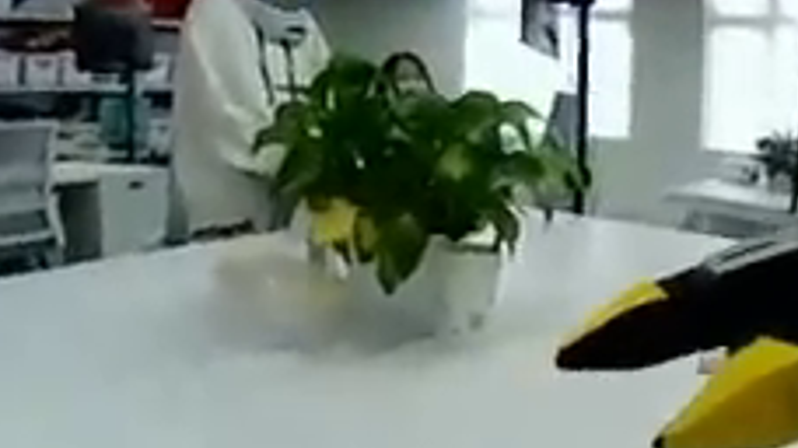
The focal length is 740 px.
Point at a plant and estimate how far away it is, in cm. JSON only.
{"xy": [397, 166], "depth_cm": 81.8}
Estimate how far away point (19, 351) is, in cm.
80.1
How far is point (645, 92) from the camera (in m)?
5.42
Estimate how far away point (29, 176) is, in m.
3.14
